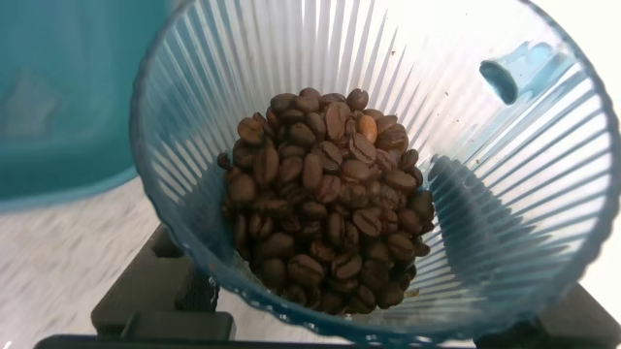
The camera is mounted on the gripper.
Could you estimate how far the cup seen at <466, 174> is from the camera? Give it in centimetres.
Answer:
Roughly 12.4 centimetres.
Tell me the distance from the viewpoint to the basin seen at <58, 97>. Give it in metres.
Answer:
Roughly 0.200 metres.
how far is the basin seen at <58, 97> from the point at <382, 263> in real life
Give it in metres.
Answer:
Roughly 0.223 metres.
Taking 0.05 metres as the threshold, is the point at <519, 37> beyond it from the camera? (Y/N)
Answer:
Y.
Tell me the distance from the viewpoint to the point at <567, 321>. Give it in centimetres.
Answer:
Roughly 6.8 centimetres.
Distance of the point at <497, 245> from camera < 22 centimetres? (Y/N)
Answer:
Y.
